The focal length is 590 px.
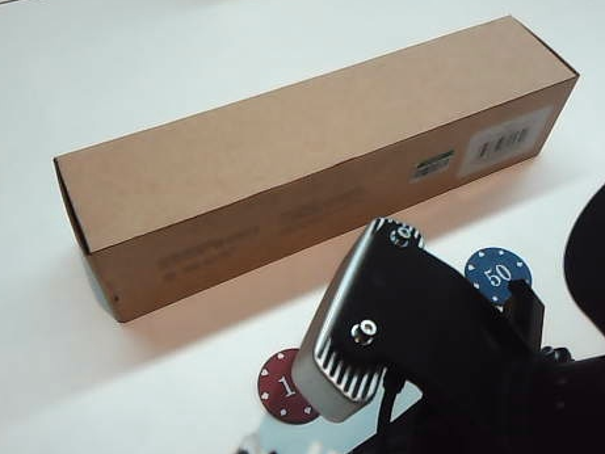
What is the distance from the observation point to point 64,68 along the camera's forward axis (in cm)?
43.1

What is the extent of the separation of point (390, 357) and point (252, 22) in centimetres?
35.9

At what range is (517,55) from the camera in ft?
1.171

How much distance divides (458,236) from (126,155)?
0.649 feet

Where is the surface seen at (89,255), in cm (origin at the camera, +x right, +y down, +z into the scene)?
(-9.5, 1.3, 27.0)

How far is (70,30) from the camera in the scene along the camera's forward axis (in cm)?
45.5

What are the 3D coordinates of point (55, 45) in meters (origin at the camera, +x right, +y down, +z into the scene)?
(-0.181, -0.133, 0.446)

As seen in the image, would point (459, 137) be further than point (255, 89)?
No

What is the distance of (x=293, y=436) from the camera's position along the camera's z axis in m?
0.292

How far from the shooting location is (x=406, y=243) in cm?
19.9

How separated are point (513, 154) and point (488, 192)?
3.0 cm

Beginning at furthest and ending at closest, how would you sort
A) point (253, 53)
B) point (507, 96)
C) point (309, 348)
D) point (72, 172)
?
point (253, 53) > point (507, 96) > point (72, 172) > point (309, 348)

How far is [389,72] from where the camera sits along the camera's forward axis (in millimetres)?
344

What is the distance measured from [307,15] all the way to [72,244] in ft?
0.851

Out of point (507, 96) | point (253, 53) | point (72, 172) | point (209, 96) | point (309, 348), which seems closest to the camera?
point (309, 348)

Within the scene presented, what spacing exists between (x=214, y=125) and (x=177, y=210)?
2.26 inches

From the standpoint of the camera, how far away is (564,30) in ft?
1.570

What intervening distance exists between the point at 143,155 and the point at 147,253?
0.052 meters

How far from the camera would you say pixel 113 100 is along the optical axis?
1.365 feet

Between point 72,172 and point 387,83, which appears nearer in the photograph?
point 72,172

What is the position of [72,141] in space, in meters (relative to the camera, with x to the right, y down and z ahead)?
(-0.150, -0.056, 0.394)

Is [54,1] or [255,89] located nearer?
[255,89]

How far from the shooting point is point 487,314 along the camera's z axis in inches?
8.01
